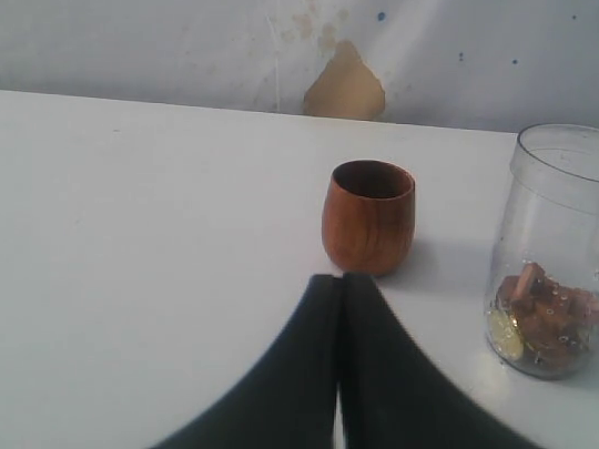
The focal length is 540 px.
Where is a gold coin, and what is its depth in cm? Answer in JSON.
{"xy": [505, 337], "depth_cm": 35.1}
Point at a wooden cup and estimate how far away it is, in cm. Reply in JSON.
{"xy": [369, 205], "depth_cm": 39.6}
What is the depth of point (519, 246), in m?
0.32
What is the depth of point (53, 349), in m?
0.34
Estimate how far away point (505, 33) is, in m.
0.72
